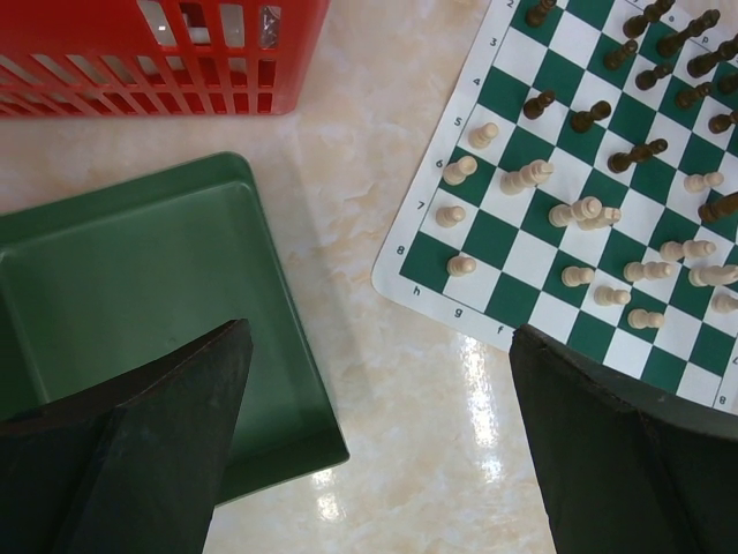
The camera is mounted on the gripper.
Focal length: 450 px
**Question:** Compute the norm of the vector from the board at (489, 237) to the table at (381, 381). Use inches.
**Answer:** About 5.5 in

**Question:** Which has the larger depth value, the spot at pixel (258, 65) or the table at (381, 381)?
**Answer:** The table at (381, 381)

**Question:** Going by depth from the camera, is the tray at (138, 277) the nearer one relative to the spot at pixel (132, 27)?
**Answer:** No

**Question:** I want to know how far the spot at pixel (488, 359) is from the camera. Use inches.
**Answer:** About 13.8 in

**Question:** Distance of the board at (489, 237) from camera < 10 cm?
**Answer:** No

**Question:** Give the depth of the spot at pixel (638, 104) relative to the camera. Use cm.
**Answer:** About 37.9 cm

